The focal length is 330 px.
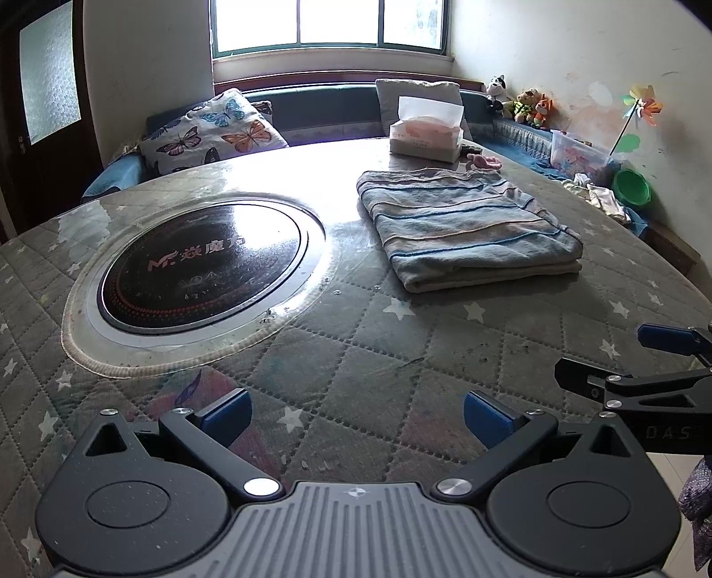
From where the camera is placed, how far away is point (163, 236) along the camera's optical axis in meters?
0.343

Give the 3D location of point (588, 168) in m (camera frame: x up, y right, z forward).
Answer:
(0.790, 1.258, 1.365)

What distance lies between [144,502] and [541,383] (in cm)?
22.4

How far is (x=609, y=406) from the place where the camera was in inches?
3.89

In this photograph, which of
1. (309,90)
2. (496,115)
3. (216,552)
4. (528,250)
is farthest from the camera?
(496,115)

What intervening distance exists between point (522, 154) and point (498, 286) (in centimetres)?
199.5

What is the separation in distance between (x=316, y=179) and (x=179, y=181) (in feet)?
0.847

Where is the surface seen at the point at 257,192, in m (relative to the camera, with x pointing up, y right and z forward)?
(0.166, -0.140, 0.422)

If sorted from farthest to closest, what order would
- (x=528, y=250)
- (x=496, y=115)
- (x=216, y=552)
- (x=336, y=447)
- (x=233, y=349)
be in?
1. (x=496, y=115)
2. (x=528, y=250)
3. (x=233, y=349)
4. (x=336, y=447)
5. (x=216, y=552)

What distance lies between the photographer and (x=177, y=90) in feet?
4.470

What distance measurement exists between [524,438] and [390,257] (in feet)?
0.699

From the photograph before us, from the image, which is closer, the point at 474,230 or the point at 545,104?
the point at 474,230

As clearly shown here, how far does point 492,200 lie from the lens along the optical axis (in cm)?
34.6

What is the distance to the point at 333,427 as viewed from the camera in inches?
6.98

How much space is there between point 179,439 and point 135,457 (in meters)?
0.015

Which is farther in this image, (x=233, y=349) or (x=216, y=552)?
(x=233, y=349)

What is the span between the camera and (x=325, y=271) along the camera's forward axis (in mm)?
283

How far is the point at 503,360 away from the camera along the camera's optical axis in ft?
0.697

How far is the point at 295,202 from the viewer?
1.286 ft

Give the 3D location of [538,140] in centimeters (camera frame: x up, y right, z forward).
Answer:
(108.9, 113.4, 167.1)

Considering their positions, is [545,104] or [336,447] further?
[545,104]

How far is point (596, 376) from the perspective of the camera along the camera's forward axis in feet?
0.445

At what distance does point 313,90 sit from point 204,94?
643 mm
